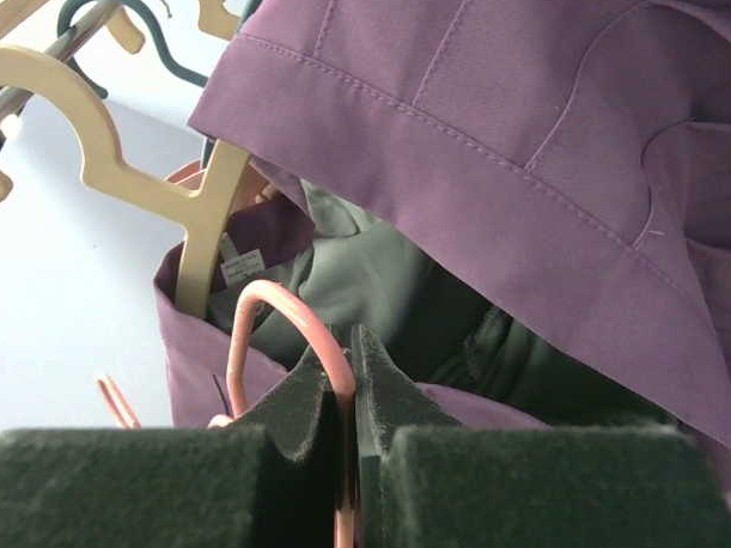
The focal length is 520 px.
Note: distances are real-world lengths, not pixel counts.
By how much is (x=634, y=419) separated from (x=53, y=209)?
3.464ft

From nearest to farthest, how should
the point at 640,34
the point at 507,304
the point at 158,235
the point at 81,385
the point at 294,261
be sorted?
the point at 507,304 < the point at 640,34 < the point at 294,261 < the point at 81,385 < the point at 158,235

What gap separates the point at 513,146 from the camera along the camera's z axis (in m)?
0.16

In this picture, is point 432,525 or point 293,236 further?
point 293,236

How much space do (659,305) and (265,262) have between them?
210mm

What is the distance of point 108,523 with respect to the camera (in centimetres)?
3.0

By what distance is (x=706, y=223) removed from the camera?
0.26 m

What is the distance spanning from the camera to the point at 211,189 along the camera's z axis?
0.750 feet

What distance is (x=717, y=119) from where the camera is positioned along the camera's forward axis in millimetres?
214

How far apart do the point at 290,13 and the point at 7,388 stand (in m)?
0.90

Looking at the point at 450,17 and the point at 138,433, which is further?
the point at 450,17

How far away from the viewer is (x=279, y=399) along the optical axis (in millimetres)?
90

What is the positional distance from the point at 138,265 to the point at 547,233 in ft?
3.06

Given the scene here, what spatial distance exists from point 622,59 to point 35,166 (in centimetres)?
111.7

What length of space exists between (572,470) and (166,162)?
42.91 inches

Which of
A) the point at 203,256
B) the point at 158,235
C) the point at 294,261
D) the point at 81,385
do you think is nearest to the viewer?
the point at 203,256

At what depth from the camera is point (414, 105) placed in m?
0.17

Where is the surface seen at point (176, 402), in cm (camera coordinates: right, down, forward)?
(-10.9, 7.4, 29.5)

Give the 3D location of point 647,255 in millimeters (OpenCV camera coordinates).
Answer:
(89, -6, 166)

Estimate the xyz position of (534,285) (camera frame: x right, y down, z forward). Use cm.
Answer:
(5.1, 0.3, 16.0)

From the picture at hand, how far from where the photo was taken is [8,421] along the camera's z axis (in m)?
0.81

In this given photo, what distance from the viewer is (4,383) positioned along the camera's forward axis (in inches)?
32.71

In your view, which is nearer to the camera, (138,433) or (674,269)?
(138,433)
